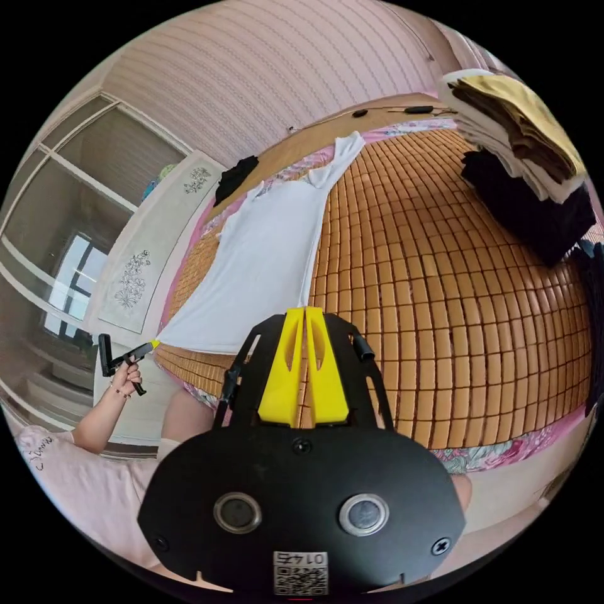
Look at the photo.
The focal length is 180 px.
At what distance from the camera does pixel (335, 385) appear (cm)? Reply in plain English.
Depth: 6.7 cm.
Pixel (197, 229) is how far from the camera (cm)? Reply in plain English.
Depth: 103.6 cm.
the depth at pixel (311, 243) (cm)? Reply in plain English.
Pixel (311, 243) sits about 32.6 cm away.
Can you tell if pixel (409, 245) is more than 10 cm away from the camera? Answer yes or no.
Yes.
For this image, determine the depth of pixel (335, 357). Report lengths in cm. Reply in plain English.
Pixel (335, 357) sits about 7.9 cm away.
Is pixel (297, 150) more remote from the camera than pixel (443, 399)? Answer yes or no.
Yes.
